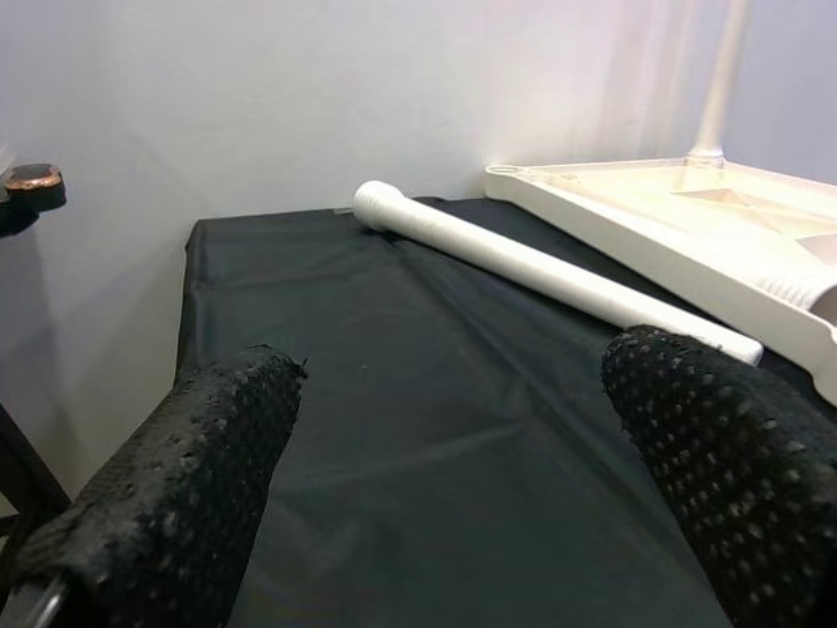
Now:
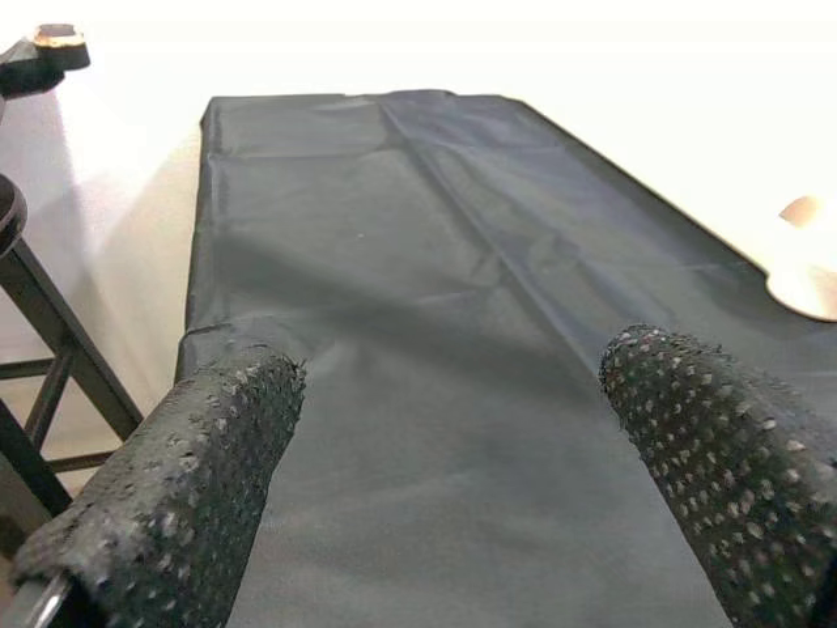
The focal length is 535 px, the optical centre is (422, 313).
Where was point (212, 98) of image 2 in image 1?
[198, 221]
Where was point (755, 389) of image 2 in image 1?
on the gripper
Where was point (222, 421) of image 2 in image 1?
on the gripper
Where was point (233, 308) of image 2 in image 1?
hidden
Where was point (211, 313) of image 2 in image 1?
hidden
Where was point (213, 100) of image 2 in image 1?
[199, 222]
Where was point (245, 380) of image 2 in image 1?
on the gripper
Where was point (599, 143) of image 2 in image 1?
[603, 242]
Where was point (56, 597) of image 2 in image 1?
on the gripper
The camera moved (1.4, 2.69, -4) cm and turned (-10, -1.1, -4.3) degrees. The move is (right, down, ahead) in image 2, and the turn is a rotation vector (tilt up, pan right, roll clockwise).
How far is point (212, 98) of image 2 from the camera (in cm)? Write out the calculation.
Match in image 1: (198, 221)
Lens distortion: small
With the camera's turn undone = (198, 221) rotated by (10, 1.1, 4.3) degrees = (211, 105)
Parallax in y = 105 - 98 = 7 px, too small to triangulate
Estimated depth ≈ 57.5 cm
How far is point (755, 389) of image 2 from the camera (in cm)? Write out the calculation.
Match in image 1: it moves with the camera, so can't triangulate
Estimated depth ≈ 7.0 cm
